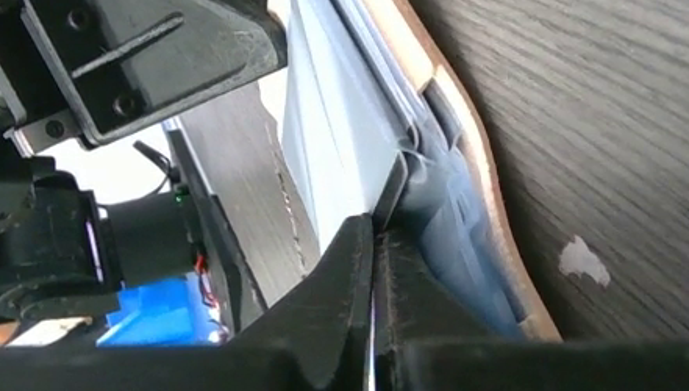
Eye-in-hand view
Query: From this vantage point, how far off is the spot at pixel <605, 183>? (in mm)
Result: 86
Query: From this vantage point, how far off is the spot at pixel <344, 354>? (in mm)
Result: 76
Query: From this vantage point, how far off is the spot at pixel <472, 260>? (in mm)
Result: 114
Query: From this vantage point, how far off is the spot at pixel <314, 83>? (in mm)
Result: 159
